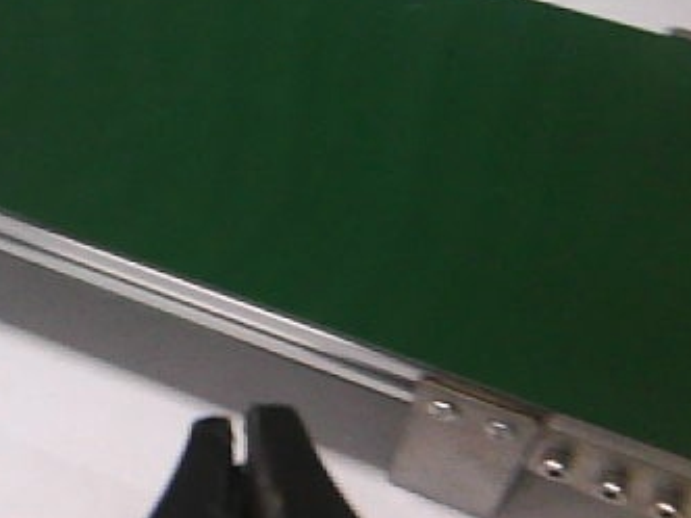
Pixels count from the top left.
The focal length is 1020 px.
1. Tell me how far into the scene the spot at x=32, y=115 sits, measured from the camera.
roughly 312 mm
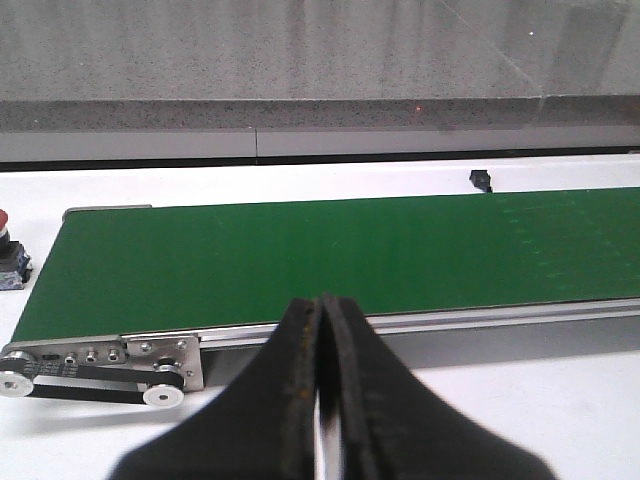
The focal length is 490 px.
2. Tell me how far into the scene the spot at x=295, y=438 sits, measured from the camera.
roughly 63 mm
